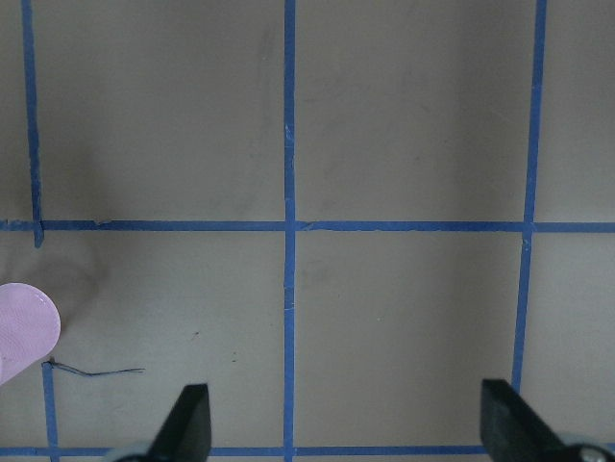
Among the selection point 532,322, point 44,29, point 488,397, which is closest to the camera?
point 488,397

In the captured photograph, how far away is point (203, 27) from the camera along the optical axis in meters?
0.41

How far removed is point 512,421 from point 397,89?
0.36 m

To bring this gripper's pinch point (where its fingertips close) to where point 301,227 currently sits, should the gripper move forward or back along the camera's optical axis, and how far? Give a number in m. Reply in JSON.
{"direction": "forward", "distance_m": 0.282}

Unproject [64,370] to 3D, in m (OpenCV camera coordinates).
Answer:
(-0.249, 0.141, 0.454)

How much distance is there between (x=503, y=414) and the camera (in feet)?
0.42

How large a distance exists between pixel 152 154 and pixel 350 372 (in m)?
0.29

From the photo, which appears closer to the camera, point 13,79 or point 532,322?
point 13,79

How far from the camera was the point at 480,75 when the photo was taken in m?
0.43

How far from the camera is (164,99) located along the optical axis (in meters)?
0.42

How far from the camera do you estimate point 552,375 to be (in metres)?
0.47

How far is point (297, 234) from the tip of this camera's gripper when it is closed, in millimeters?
289

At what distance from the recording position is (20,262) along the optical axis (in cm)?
43.9

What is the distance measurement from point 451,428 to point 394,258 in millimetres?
195

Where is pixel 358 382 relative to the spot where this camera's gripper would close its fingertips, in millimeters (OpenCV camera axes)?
(40, 99, 304)

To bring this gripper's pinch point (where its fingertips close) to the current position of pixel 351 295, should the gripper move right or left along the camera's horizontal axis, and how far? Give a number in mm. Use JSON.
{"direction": "right", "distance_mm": 30}

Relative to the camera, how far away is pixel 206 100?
1.392ft

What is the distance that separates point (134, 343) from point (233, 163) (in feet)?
0.68

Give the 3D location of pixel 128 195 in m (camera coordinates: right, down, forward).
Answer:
(-0.176, -0.034, 0.434)

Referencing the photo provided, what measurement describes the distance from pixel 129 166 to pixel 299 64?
0.19m

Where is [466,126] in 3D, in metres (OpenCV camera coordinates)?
(0.152, -0.101, 0.433)

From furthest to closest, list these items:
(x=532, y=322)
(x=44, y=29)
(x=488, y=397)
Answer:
(x=532, y=322) > (x=44, y=29) > (x=488, y=397)

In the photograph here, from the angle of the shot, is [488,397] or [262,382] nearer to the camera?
[488,397]

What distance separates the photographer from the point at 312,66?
0.42 meters

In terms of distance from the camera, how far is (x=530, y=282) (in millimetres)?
454

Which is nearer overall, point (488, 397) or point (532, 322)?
point (488, 397)

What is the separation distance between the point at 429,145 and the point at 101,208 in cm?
32.4
